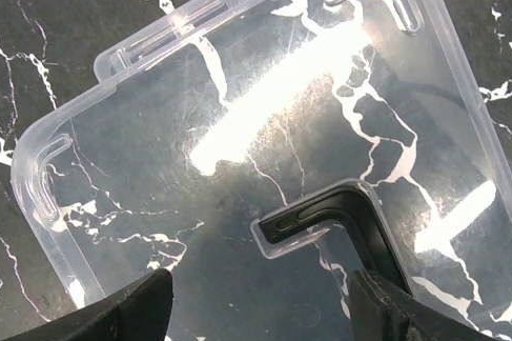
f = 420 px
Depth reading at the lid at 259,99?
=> 16 cm.
